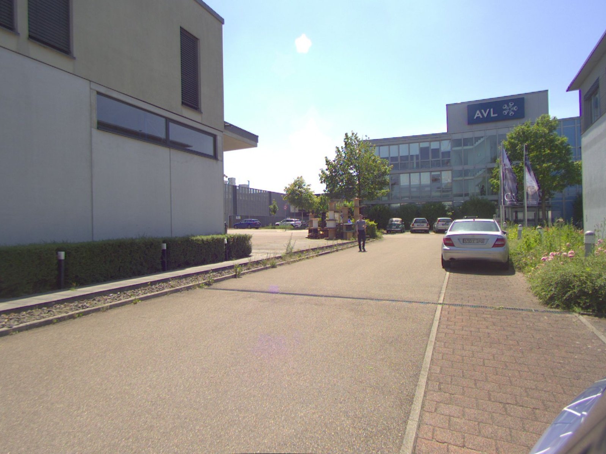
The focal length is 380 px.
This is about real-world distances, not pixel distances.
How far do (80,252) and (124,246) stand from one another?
1.18m

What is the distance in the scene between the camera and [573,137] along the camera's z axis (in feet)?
138

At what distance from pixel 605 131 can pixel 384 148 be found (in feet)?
97.2

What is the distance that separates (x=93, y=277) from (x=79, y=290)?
1.13 m

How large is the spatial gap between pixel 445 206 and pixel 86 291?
41.3m

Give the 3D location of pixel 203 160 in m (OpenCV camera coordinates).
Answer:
(-3.64, -2.35, 13.53)

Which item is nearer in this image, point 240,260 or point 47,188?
point 47,188

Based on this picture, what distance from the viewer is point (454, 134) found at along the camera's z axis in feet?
152

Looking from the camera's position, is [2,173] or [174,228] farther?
[174,228]

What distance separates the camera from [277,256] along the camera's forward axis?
13.4m

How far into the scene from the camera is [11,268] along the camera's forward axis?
6.32 metres

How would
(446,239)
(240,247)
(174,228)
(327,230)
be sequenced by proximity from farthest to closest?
(327,230)
(240,247)
(174,228)
(446,239)

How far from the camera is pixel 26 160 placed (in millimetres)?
7703

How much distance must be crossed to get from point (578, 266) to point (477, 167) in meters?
42.5

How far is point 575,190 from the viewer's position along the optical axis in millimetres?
42082

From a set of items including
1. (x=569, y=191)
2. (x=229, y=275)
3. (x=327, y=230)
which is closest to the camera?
(x=229, y=275)

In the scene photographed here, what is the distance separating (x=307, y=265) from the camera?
12677 millimetres

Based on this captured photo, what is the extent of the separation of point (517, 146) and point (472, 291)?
3486cm

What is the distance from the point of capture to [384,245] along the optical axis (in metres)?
21.3

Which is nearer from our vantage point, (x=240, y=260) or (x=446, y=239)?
(x=446, y=239)

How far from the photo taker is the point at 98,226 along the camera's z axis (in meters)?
9.37

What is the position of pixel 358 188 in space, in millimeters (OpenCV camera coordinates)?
(5882, -3988, 41048)

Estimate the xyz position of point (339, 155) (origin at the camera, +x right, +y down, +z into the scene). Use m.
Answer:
(3.86, -7.37, 40.47)
